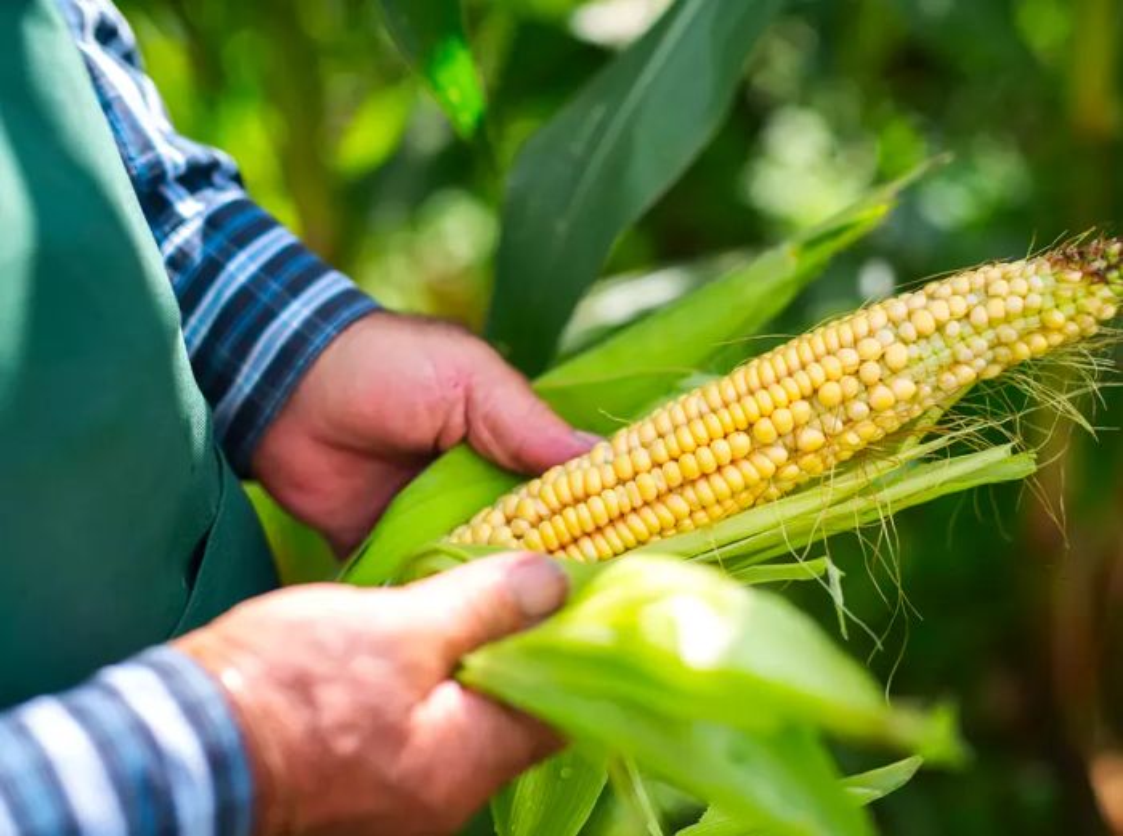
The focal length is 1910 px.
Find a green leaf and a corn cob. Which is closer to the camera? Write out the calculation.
Green leaf: at (618, 381), depth ~ 61.4 cm
Corn cob: at (807, 408), depth ~ 53.1 cm
Compare the depths: 53.1 < 61.4
Closer to the camera: corn cob
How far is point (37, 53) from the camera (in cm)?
45.8
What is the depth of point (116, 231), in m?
0.462
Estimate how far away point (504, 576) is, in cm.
43.5
